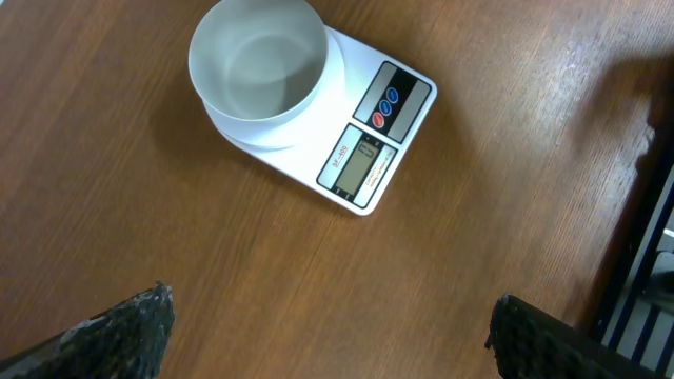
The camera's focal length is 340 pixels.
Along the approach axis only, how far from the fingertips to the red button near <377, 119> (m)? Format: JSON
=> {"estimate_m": 0.261}
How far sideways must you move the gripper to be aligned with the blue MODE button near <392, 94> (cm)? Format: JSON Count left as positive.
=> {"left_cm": -5.4}
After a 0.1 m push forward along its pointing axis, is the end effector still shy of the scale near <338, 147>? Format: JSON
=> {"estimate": true}
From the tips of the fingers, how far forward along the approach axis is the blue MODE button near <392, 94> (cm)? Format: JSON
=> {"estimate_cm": 27.4}
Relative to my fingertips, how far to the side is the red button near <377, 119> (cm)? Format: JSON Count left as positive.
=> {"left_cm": -3.9}
